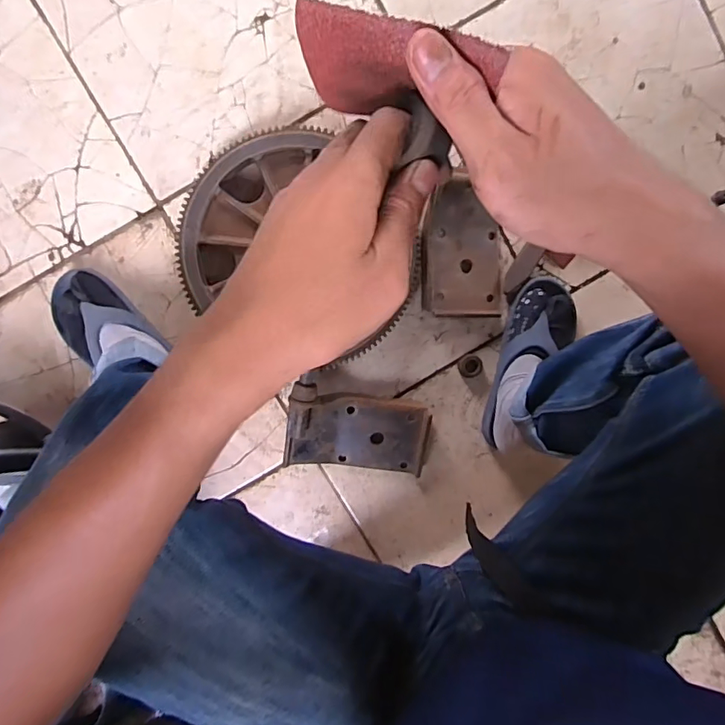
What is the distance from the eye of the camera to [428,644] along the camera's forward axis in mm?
432

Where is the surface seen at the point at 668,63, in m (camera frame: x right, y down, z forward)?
(0.440, -0.429, 0.704)

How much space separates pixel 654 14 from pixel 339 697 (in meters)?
0.921

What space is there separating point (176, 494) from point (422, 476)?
0.570 metres

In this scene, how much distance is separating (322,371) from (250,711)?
0.433 metres

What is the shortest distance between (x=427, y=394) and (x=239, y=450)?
286 millimetres

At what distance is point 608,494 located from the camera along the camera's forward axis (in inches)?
14.67

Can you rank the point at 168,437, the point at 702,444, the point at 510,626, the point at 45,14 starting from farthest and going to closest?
the point at 45,14 > the point at 510,626 > the point at 702,444 > the point at 168,437

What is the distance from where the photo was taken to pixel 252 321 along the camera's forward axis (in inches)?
7.56

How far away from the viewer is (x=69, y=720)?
676 mm

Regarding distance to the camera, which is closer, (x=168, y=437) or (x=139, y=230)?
(x=168, y=437)

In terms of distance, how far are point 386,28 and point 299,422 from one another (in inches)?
20.80

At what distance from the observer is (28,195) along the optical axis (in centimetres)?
67.4

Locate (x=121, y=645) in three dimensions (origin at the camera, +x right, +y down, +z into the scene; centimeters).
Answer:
(-12.4, 14.6, 25.2)

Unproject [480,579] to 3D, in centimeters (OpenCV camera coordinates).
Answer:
(11.3, 20.6, 46.6)

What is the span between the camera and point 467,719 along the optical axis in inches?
11.00

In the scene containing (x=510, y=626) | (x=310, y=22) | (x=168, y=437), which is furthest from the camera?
(x=510, y=626)

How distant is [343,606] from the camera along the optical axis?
1.260 ft

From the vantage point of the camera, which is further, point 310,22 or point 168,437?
point 310,22

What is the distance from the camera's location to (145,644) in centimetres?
25.5

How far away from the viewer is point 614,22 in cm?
69.9

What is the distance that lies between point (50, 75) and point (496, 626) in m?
0.846

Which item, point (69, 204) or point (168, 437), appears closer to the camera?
point (168, 437)
